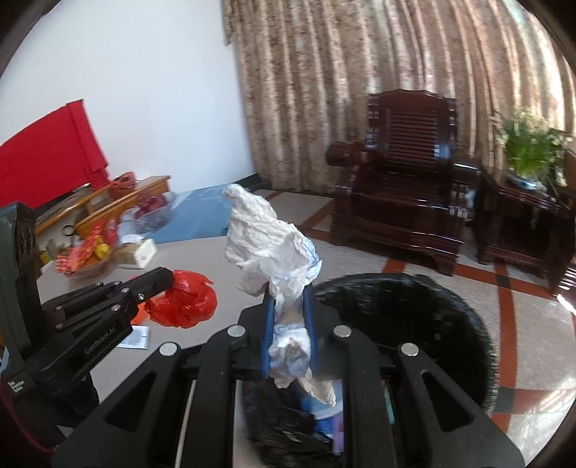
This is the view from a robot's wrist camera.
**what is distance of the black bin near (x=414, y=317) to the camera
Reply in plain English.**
The depth of the black bin near (x=414, y=317) is 0.31 meters.

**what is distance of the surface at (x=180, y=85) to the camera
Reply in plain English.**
The depth of the surface at (x=180, y=85) is 1.62 meters.

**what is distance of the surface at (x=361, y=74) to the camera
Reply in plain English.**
The depth of the surface at (x=361, y=74) is 1.39 meters.

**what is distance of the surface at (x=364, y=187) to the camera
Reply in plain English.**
The depth of the surface at (x=364, y=187) is 1.22 meters.

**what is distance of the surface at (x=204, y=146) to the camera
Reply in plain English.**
The depth of the surface at (x=204, y=146) is 2.08 meters.

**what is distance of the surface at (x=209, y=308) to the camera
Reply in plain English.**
The depth of the surface at (x=209, y=308) is 0.18 meters.

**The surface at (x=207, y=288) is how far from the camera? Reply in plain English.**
From the lens, the surface at (x=207, y=288) is about 0.18 meters away.

